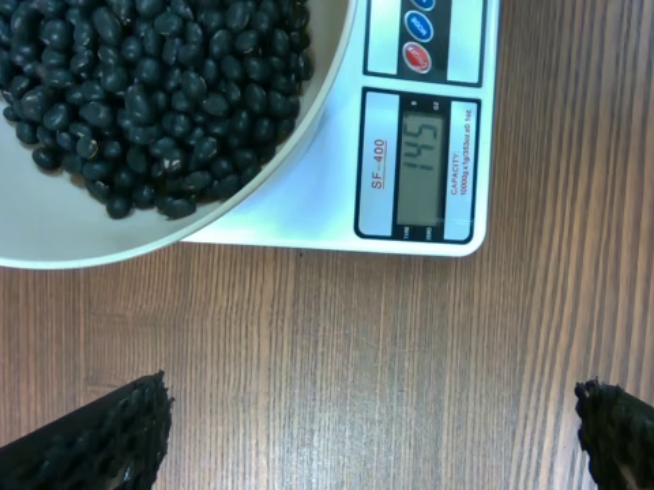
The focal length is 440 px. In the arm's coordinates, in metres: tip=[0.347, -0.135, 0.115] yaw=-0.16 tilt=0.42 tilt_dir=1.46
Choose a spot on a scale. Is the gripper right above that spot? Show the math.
Scale: pixel (382, 192)
Spot straight below the gripper: (387, 306)
Offset right in the image ~ -0.003 m
Offset up in the image ~ 0.055 m
Image right, in the arm's axes = (cos(yaw), sin(yaw)) = (cos(-0.16), sin(-0.16)) = (0.987, -0.159)
Image up, in the arm's axes = (-sin(yaw), cos(yaw)) = (0.159, 0.987)
Move = offset right * image right + offset up * image up = -0.003 * (0.987, -0.159) + 0.055 * (0.159, 0.987) = (0.006, 0.055) m
Target = tip + move = (0.347, -0.135) + (0.006, 0.055) = (0.353, -0.080) m
Distance to move = sqrt(0.006**2 + 0.055**2) = 0.055 m
Lined up (within 0.02 m)? 0.055 >= 0.02, so no
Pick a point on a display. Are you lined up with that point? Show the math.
Display: pixel (418, 204)
Spot straight below the gripper: (387, 306)
Offset right in the image ~ 0.014 m
Offset up in the image ~ 0.050 m
Image right, in the arm's axes = (cos(yaw), sin(yaw)) = (cos(-0.16), sin(-0.16)) = (0.987, -0.159)
Image up, in the arm's axes = (-sin(yaw), cos(yaw)) = (0.159, 0.987)
Move = offset right * image right + offset up * image up = 0.014 * (0.987, -0.159) + 0.050 * (0.159, 0.987) = (0.022, 0.047) m
Target = tip + move = (0.347, -0.135) + (0.022, 0.047) = (0.369, -0.088) m
Distance to move = sqrt(0.022**2 + 0.047**2) = 0.052 m
Lined up (within 0.02 m)? 0.052 >= 0.02, so no
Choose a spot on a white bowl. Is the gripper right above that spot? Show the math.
White bowl: pixel (27, 222)
Spot straight below the gripper: (387, 306)
Offset right in the image ~ -0.120 m
Offset up in the image ~ 0.039 m
Image right, in the arm's axes = (cos(yaw), sin(yaw)) = (cos(-0.16), sin(-0.16)) = (0.987, -0.159)
Image up, in the arm's axes = (-sin(yaw), cos(yaw)) = (0.159, 0.987)
Move = offset right * image right + offset up * image up = -0.120 * (0.987, -0.159) + 0.039 * (0.159, 0.987) = (-0.112, 0.058) m
Target = tip + move = (0.347, -0.135) + (-0.112, 0.058) = (0.235, -0.077) m
Distance to move = sqrt((-0.112)**2 + 0.058**2) = 0.126 m
Lined up (within 0.02 m)? 0.126 >= 0.02, so no
